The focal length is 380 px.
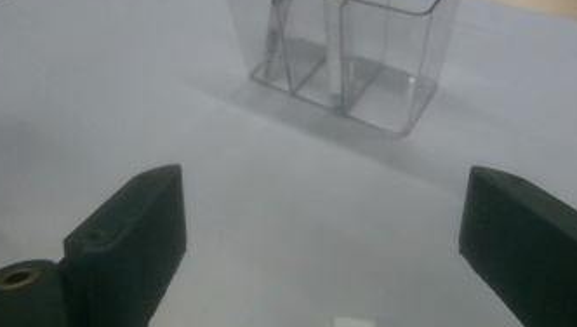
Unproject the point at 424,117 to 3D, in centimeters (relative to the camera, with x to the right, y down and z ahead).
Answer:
(8.9, -3.0, 24.5)

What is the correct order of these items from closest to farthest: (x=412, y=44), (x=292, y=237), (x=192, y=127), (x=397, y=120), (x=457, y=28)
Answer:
(x=412, y=44) < (x=292, y=237) < (x=397, y=120) < (x=192, y=127) < (x=457, y=28)

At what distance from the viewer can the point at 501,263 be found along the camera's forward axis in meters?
0.081

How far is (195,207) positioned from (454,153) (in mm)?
157

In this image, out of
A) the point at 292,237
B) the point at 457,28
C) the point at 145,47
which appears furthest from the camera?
the point at 145,47

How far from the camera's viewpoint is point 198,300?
0.192 meters

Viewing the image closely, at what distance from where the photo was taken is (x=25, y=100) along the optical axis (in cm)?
30.2

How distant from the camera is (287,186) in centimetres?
22.6

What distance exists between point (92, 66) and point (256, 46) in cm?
16.0

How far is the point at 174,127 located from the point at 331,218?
0.130 meters

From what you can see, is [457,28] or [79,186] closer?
[79,186]

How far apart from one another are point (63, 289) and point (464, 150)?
21.9 centimetres

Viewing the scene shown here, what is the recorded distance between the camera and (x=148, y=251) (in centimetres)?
7.4

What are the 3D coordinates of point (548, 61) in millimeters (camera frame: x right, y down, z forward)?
(181, -71, 261)

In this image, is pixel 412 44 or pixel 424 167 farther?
pixel 424 167

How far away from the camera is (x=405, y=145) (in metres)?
0.234

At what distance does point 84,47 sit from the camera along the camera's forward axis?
0.337 meters

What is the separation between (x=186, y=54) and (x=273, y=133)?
0.120 m

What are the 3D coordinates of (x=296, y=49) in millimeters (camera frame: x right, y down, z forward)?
(5, -69, 229)

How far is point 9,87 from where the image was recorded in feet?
1.034

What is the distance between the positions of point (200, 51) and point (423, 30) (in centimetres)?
19.9

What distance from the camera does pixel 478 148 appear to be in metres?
0.225

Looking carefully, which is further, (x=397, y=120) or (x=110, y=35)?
(x=110, y=35)
